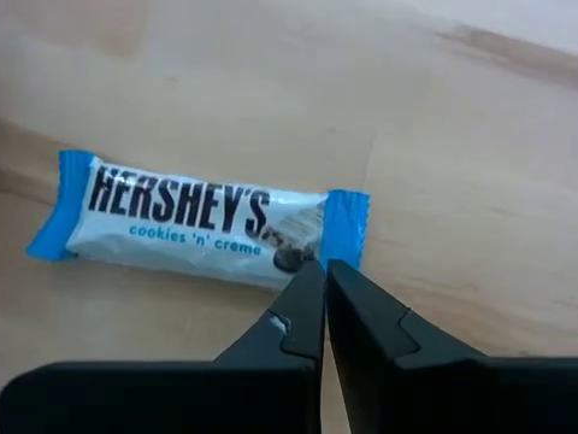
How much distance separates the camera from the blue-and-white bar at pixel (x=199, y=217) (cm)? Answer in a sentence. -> The blue-and-white bar at pixel (x=199, y=217) lies at roughly 11.3 centimeters from the camera.
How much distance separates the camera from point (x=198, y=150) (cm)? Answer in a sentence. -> Point (x=198, y=150) lies at roughly 12.5 centimeters from the camera.
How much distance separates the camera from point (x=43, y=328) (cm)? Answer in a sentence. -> Point (x=43, y=328) lies at roughly 12.1 centimeters from the camera.
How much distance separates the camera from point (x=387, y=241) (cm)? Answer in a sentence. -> Point (x=387, y=241) lies at roughly 12.0 centimeters from the camera.
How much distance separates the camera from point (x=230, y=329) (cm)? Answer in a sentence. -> Point (x=230, y=329) lies at roughly 11.9 centimeters from the camera.
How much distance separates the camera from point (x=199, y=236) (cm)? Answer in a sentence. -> Point (x=199, y=236) lies at roughly 11.2 centimeters from the camera.
